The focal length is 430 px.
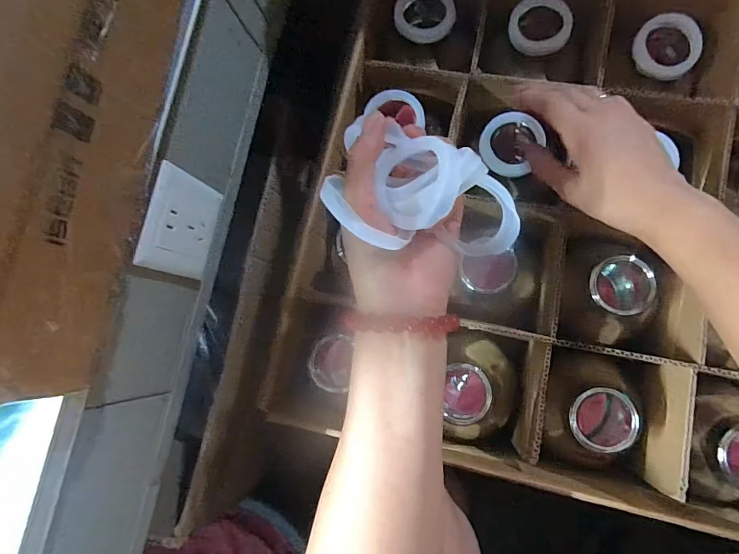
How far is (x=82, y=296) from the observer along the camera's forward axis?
0.806ft

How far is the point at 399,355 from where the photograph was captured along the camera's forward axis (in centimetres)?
25.7

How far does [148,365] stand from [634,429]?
0.41 metres

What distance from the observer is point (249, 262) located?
519 mm

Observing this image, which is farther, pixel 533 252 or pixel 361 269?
pixel 533 252

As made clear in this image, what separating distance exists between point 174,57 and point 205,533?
2.294 feet

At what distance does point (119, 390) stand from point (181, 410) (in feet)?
0.33

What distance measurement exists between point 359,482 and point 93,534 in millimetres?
245

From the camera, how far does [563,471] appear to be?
37.3cm

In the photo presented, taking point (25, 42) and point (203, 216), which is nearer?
point (25, 42)

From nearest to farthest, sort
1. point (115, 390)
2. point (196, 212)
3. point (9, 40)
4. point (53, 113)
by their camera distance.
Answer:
point (9, 40) < point (53, 113) < point (115, 390) < point (196, 212)

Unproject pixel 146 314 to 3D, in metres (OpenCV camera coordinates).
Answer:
(-0.180, 0.031, 0.366)

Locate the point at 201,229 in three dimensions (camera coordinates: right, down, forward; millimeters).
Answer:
(-150, -43, 400)

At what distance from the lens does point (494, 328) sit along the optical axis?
357mm

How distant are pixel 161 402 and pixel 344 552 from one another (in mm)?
229

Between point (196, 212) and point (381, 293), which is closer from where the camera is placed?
point (381, 293)

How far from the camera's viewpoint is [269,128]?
1.686 ft

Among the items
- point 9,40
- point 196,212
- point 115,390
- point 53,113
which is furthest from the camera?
point 196,212

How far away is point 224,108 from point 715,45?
0.47 metres

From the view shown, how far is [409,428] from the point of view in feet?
0.83

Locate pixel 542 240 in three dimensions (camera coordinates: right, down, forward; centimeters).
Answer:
(16.9, -3.6, 40.9)

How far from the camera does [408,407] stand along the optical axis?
9.99 inches

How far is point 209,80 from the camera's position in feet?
1.27
